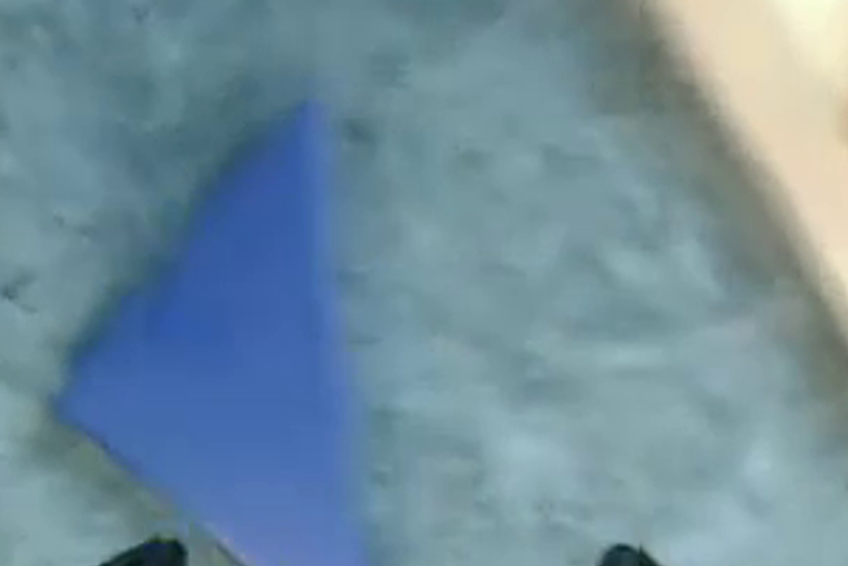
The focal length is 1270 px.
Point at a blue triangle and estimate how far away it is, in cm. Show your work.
Position in the image: (243, 367)
Endpoints: (54, 402), (351, 369)
Size in pixels = √((351 - 54)² + (402 - 369)²) = 299 px
True size ≈ 3.6 cm
Distance = focal length · true size / size in pixels = 1270 · 3.6 / 299 = 15.3 cm
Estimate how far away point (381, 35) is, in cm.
14.6
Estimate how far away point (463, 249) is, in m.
0.150
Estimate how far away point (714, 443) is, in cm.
15.3
